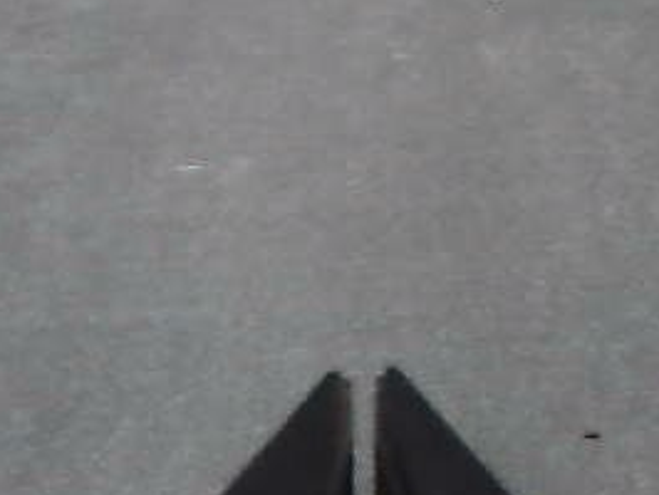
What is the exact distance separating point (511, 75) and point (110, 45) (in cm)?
16.0

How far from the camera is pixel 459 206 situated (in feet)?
1.14

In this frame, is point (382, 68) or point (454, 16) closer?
point (382, 68)

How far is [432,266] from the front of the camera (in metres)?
0.33

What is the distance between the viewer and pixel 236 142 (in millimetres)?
385

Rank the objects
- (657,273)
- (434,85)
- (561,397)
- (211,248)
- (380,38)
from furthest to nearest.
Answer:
(380,38) → (434,85) → (211,248) → (657,273) → (561,397)

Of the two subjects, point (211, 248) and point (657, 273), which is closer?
point (657, 273)

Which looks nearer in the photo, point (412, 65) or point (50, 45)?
point (412, 65)

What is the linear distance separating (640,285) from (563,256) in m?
0.02

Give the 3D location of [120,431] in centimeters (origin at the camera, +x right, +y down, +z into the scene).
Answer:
(-5.2, 4.5, 28.6)

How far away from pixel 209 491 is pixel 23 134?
0.587 ft

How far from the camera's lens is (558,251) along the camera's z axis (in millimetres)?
328

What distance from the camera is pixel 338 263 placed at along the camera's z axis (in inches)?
13.02

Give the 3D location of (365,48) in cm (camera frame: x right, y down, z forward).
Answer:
(1.4, -7.8, 43.2)

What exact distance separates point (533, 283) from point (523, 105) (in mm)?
96

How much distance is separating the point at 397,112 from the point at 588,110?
67mm

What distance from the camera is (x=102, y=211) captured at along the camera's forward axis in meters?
0.36

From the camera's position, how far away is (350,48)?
43.3cm

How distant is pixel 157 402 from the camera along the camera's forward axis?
29.3cm

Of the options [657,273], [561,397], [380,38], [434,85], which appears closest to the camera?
[561,397]

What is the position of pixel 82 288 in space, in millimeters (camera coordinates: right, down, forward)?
(-71, 11, 329)

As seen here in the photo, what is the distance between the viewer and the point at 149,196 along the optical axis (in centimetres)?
36.3
